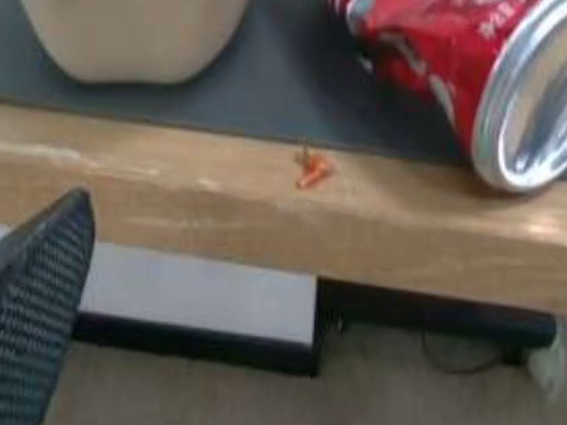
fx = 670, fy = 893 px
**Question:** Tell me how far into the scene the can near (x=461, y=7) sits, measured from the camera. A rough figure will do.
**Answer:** The can near (x=461, y=7) sits about 8 inches away.

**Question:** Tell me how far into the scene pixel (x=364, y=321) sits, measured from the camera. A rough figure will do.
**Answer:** Pixel (x=364, y=321) sits about 51 inches away.

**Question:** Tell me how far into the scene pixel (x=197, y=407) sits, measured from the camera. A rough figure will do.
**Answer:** Pixel (x=197, y=407) sits about 45 inches away.

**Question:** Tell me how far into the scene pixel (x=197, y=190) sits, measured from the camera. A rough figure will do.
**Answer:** Pixel (x=197, y=190) sits about 8 inches away.

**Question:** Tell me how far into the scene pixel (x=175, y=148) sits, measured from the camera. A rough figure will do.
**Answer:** Pixel (x=175, y=148) sits about 9 inches away.

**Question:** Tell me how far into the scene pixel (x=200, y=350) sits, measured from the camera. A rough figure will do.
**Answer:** Pixel (x=200, y=350) sits about 48 inches away.

